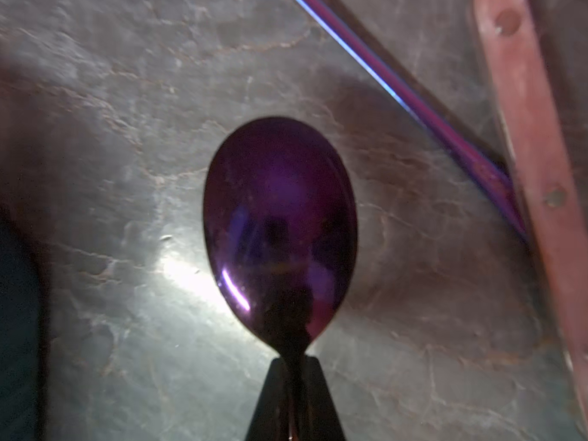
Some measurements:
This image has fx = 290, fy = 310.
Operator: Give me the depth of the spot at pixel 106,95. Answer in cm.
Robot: Looks like 11.2 cm.
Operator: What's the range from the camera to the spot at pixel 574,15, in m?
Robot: About 0.080 m.
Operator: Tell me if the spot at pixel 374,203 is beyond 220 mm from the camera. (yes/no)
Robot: No
